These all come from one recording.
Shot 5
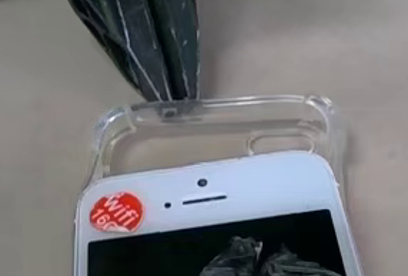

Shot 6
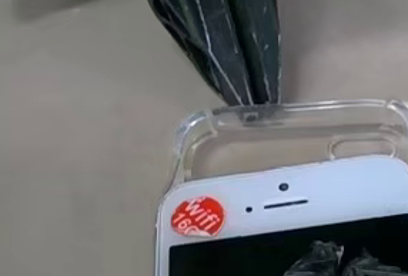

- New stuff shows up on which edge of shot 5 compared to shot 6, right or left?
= right
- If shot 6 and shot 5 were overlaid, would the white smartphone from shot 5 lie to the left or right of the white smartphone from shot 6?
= left
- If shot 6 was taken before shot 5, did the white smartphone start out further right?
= yes
